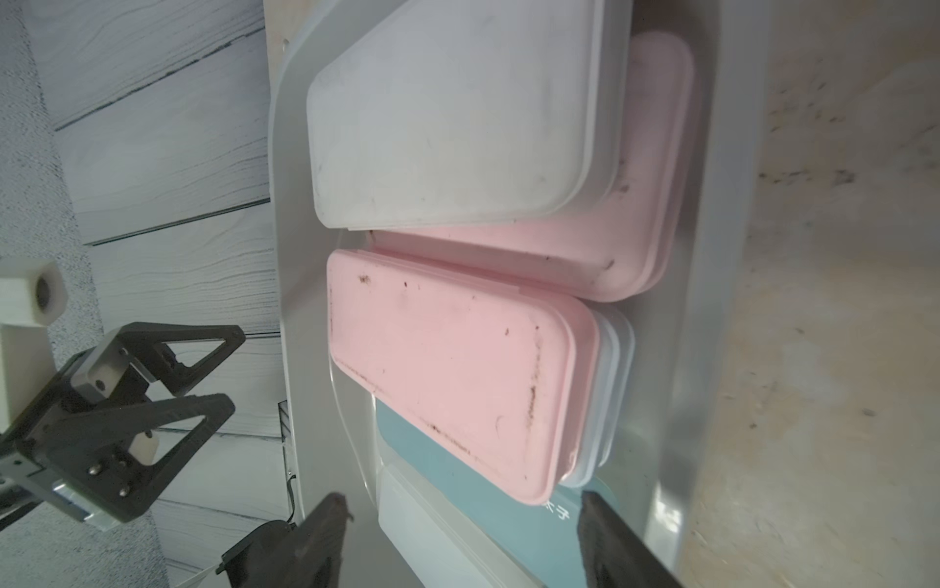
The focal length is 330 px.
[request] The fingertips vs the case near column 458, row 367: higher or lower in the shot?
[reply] Lower.
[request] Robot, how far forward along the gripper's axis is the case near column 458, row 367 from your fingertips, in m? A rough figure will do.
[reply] 0.08m.
